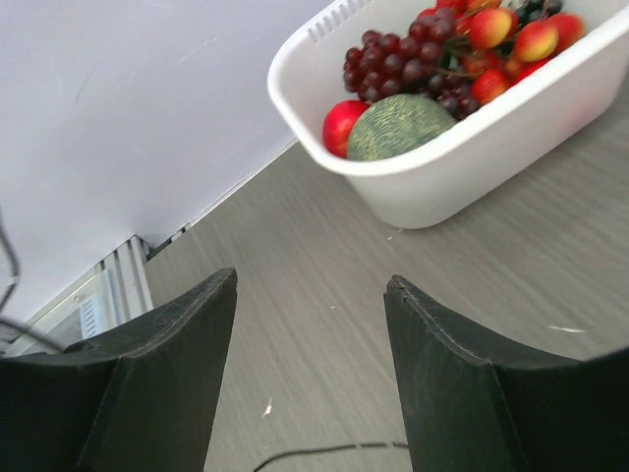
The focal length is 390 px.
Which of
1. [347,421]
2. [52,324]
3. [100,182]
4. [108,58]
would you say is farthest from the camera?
[52,324]

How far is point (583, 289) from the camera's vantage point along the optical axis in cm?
33.2

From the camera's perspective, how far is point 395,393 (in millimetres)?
355

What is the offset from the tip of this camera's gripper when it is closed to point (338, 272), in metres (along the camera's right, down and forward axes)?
(0.029, 0.025, 0.297)

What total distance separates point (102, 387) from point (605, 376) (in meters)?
0.066

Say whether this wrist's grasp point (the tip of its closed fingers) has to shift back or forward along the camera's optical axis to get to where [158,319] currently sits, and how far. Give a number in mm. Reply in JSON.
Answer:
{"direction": "back", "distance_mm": 54}

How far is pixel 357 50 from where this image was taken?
16.56 inches

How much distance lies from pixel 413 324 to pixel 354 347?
30.1cm

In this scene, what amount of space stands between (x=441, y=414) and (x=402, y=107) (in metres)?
0.324

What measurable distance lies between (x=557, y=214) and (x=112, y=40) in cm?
54.0

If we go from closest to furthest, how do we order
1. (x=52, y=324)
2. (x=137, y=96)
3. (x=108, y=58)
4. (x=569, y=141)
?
(x=569, y=141)
(x=108, y=58)
(x=137, y=96)
(x=52, y=324)

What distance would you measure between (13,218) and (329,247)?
0.462 meters

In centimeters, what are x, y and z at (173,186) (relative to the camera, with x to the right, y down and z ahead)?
(-23.3, -8.1, 62.8)

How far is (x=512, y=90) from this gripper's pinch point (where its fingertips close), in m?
0.235

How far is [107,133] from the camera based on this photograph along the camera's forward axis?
1.742ft

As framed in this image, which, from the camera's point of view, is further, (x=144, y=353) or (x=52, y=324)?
(x=52, y=324)

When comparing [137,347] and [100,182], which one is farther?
[100,182]

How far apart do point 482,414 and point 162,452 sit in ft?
0.216

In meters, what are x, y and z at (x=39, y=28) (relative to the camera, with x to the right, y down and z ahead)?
(-0.311, -0.234, 0.429)

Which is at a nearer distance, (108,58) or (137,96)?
(108,58)

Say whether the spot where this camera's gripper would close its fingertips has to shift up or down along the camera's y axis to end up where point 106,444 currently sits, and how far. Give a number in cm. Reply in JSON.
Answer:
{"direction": "down", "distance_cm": 1.7}

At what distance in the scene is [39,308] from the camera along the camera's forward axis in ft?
2.164

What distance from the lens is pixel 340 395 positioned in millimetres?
376

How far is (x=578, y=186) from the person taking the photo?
37.7 centimetres

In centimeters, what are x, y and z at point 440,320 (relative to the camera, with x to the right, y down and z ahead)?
(3.1, 2.1, 9.6)

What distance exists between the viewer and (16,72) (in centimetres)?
44.4

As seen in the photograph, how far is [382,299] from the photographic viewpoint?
40.8 centimetres
